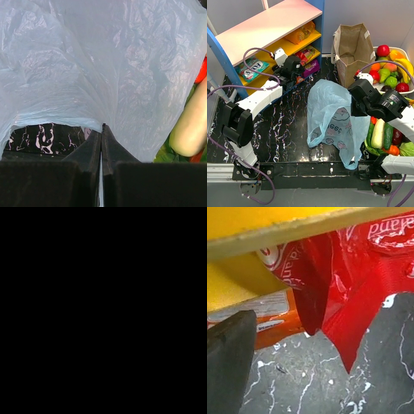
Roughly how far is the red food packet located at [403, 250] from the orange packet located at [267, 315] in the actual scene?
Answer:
13.1 cm
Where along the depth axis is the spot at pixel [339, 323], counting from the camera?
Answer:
14.3 cm
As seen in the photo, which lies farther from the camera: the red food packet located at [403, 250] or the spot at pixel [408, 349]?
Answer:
The spot at pixel [408, 349]
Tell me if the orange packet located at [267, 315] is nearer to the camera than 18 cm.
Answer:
No
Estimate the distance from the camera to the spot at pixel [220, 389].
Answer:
11.8 cm
